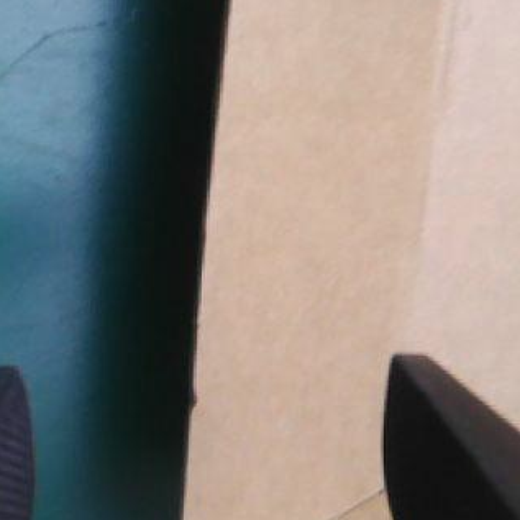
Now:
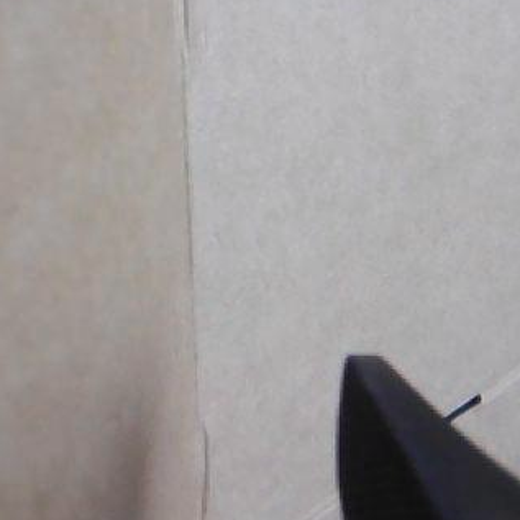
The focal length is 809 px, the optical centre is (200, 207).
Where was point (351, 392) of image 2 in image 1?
on the gripper
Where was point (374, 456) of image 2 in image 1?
on the gripper
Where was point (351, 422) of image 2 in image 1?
on the gripper
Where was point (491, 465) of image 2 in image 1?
on the gripper
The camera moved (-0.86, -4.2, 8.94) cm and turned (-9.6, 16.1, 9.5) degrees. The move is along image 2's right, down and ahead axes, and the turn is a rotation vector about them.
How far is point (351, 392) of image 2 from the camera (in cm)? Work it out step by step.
Match in image 1: it moves with the camera, so can't triangulate
Depth ≈ 10.7 cm
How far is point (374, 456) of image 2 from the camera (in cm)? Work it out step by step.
Match in image 1: it moves with the camera, so can't triangulate
Depth ≈ 9.8 cm
